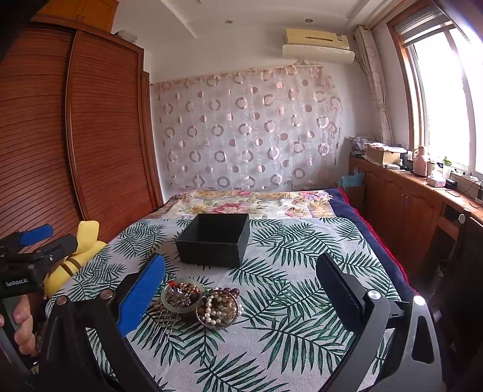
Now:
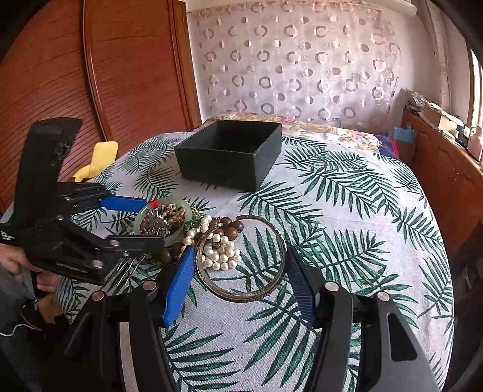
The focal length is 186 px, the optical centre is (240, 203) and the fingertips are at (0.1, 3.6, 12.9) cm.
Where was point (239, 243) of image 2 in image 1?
[239, 301]
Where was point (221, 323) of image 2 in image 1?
[243, 347]
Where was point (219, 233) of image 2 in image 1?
[225, 297]
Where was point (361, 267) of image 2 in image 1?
[319, 298]
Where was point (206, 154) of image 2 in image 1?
[201, 245]
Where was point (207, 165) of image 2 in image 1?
[203, 253]
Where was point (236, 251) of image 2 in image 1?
[239, 305]
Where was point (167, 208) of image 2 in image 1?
[180, 286]
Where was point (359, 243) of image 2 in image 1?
[315, 285]
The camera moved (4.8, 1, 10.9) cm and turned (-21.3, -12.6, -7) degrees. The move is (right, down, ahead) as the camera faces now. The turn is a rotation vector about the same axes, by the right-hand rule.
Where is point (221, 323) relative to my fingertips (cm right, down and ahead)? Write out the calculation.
In image 1: (243, 347)
Lens distortion: too large to triangulate
Depth by eye ~ 12.4 cm
Right of the camera ~ -1.6 cm
Down from the camera ~ 9.5 cm
Offset = (right, down, depth) - fingertips = (-1.6, 9.5, 12.4) - (0.1, 3.6, 12.9) = (-1.7, 5.9, -0.5) cm
Would closing now pinch that exact spot? no
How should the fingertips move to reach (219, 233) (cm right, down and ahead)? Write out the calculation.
In image 1: (225, 297)
Lens distortion: small
Without the rotation = (225, 297) rotated by (21.3, 12.6, 7) degrees = (260, 221)
Parallax in x = 260 - 219 = 41 px
Pixels from centre = 260 - 240 = 20 px
Depth = (focal length * move right - pixels from centre * move ahead) / parallax = (186 * 4.8 - 20 * 10.9) / 41 = (892.8 - 218) / 41 = 674.8 / 41 = 16.5 cm
Right of the camera = (x - centre x) * depth / focal length = (219 - 240) * 16.5 / 186 = -1.9 cm
Down from the camera = (y - centre y) * depth / focal length = (233 - 203) * 16.5 / 186 = 2.7 cm
Offset = (right, down, depth) - fingertips = (-1.9, 2.7, 16.5) - (0.1, 3.6, 12.9) = (-2.0, -0.9, 3.6) cm
Would closing now pinch that exact spot? no
